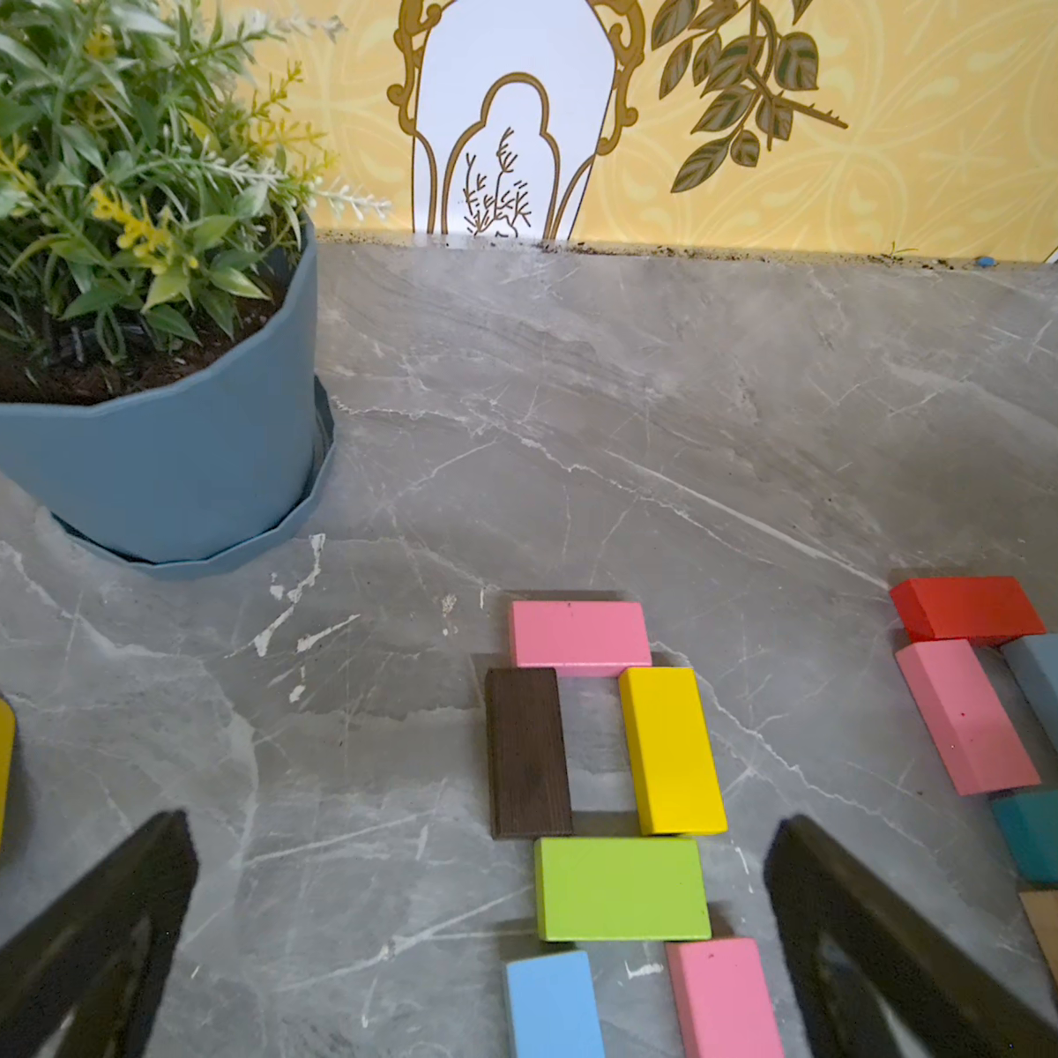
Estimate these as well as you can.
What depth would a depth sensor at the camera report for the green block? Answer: About 212 mm.
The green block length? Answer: It's about 61 mm long.
